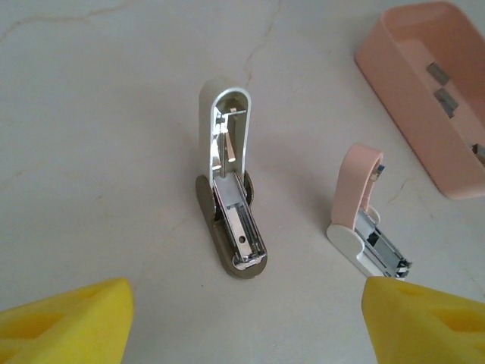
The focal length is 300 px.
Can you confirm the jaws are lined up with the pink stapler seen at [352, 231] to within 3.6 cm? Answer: nope
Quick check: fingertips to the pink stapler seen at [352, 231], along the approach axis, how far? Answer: approximately 8.4 cm
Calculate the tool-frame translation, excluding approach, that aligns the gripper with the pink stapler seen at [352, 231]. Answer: right 6.6 cm, down 3.6 cm
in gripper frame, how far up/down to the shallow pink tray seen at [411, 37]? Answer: up 7.4 cm
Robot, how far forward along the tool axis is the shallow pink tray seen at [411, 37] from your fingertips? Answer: approximately 29.2 cm
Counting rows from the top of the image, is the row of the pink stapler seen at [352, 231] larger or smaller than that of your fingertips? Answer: smaller
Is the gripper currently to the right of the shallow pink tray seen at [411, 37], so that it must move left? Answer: nope
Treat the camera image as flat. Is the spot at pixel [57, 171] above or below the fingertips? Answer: above
